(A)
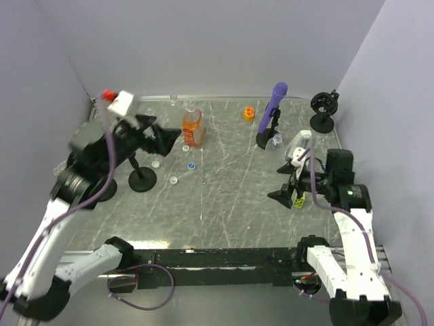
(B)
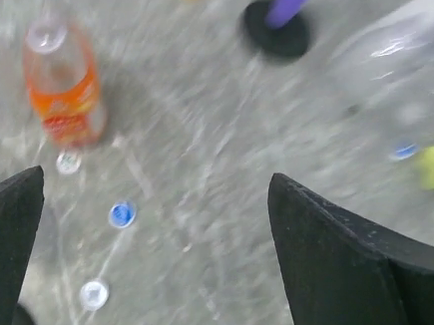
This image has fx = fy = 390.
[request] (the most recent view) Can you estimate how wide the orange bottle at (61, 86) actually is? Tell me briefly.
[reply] 6.9 cm, roughly.
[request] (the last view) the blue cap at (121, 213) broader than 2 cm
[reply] yes
